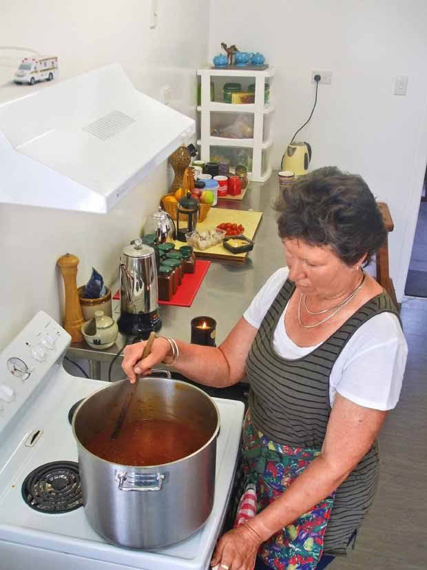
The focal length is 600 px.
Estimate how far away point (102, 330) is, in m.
1.654
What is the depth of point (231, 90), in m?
2.988
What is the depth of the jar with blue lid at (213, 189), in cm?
280.1
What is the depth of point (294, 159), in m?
3.205
